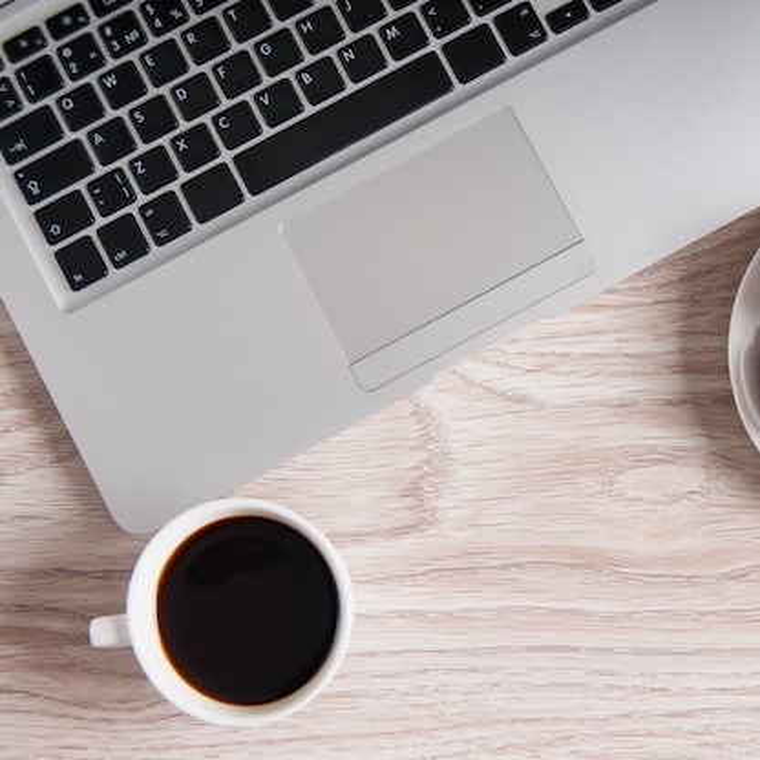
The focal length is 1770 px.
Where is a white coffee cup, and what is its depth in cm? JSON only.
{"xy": [236, 612], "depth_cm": 72.1}
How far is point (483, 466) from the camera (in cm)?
75.0
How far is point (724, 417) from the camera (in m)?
0.752
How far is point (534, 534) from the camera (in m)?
0.748
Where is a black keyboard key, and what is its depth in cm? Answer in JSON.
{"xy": [342, 123], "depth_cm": 72.9}
